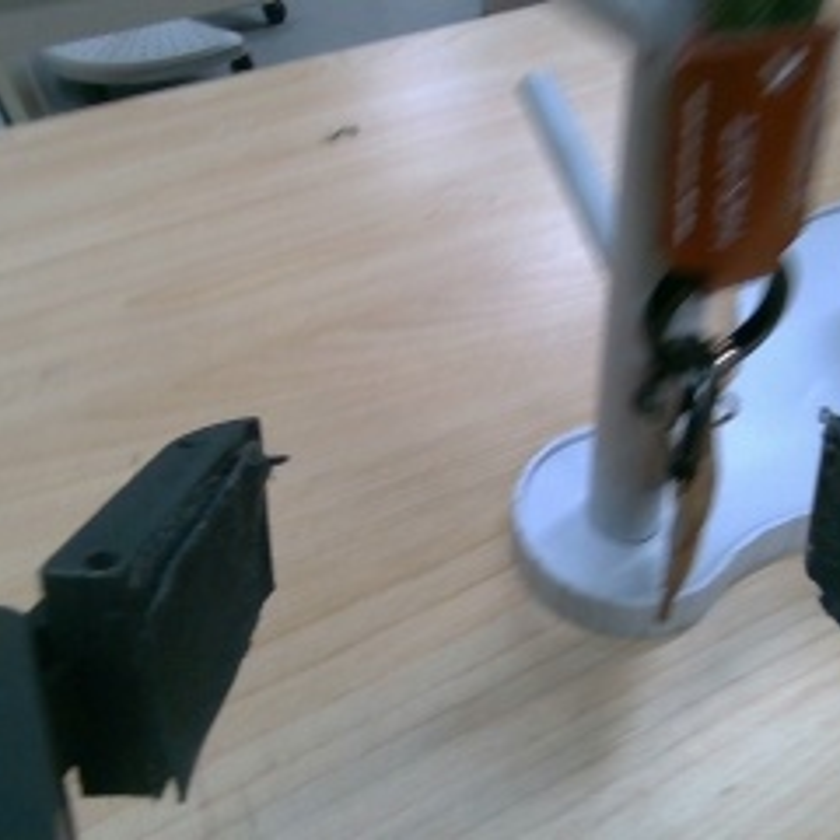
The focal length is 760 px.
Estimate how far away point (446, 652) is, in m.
0.19
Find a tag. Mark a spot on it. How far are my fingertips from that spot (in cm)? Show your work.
Where the fingertips would meet: pixel (523, 470), depth ~ 11.4 cm
Tag: pixel (750, 82), depth ~ 10.7 cm
Forward = object depth - fingertip depth = 10.7 - 11.4 = -0.7 cm
Right of the fingertips ~ 3.2 cm
Down from the fingertips ~ -5.5 cm
Straight-line distance = sqrt(forward**2 + right**2 + down**2) = sqrt((-0.7)**2 + 3.2**2 + (-5.5)**2) = 6.4 cm
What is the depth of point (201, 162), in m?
0.36
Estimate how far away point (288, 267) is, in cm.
29.7
